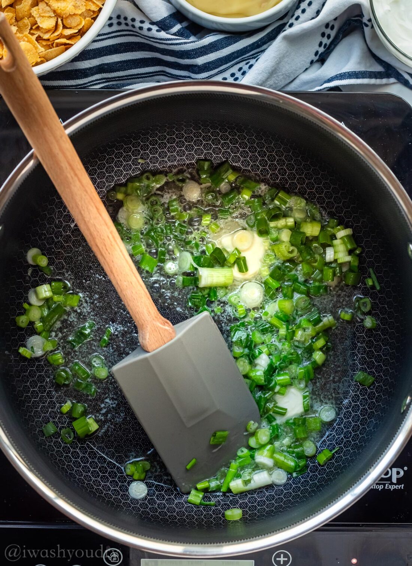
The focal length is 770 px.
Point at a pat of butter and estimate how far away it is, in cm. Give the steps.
Location: (247, 253)
Opposite edges: (229, 234), (258, 271)
Apparent span = √((258 - 229)² + (271 - 234)²) = 47 px
True span ≈ 3.4 cm
Depth = focal length · true span / apparent span = 770 · 3.4 / 47 = 55.7 cm
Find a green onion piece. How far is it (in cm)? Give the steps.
Location: (215, 277)
Opposite edges: (199, 277), (232, 277)
Apparent span = 232 - 199 = 33 px
True span ≈ 2.4 cm
Depth = focal length · true span / apparent span = 770 · 2.4 / 33 = 56.0 cm
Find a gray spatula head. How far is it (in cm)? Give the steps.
Location: (188, 399)
Opposite edges: (175, 328), (205, 477)
Apparent span = √((205 - 175)² + (477 - 328)²) = 152 px
True span ≈ 10.1 cm
Depth = focal length · true span / apparent span = 770 · 10.1 / 152 = 51.2 cm
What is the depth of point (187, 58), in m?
0.544
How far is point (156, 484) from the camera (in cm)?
54.0
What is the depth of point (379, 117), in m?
0.517
